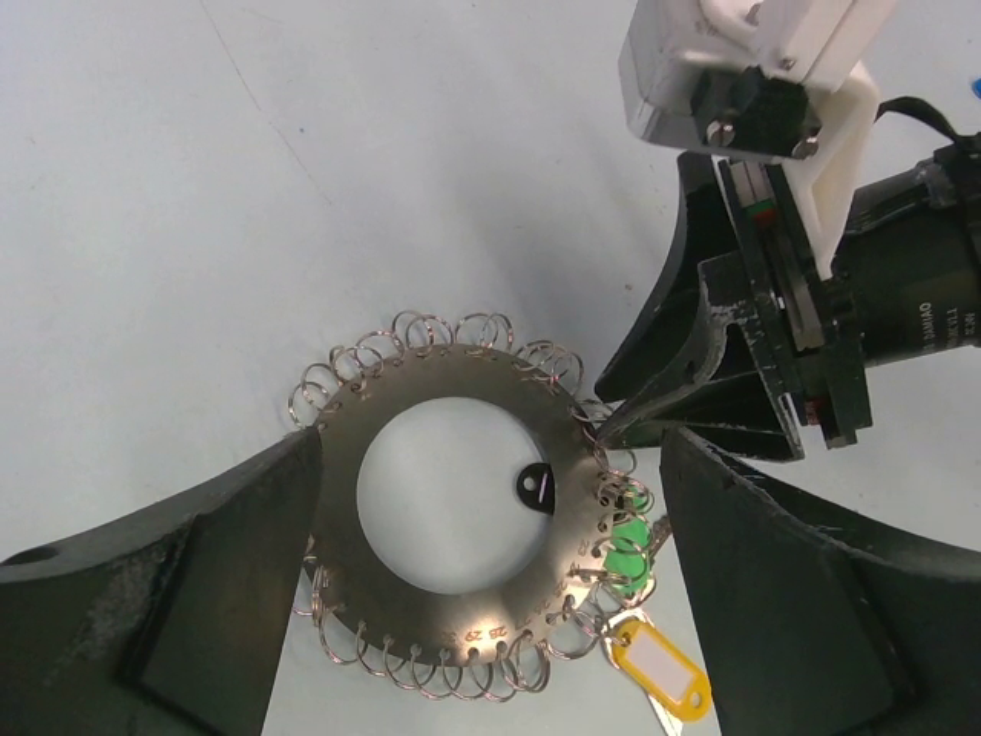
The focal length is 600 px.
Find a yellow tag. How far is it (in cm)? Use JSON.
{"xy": [662, 673], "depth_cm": 25.5}
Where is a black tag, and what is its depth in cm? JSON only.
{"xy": [537, 488], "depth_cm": 27.9}
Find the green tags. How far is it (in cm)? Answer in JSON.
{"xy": [626, 546], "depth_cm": 27.4}
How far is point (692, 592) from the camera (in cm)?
12.8
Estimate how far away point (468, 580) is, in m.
0.260
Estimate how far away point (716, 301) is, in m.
0.175
